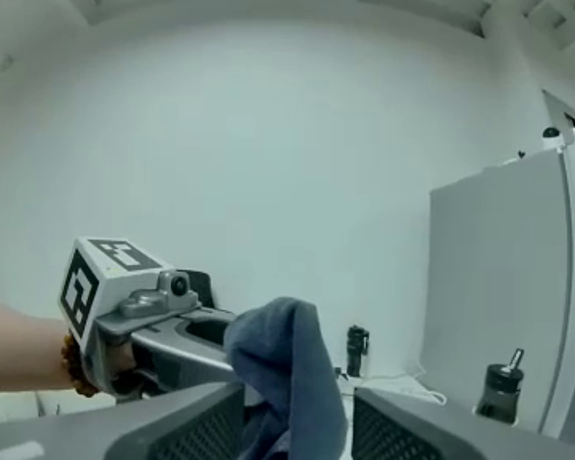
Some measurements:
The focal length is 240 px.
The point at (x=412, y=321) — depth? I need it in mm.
870mm.

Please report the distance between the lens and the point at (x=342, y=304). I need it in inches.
35.1in.

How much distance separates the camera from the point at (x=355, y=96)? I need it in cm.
103.0cm.

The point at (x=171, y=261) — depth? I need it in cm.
93.5cm.

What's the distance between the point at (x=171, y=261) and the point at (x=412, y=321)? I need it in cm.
102.8cm.

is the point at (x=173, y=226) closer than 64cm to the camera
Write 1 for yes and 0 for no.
0

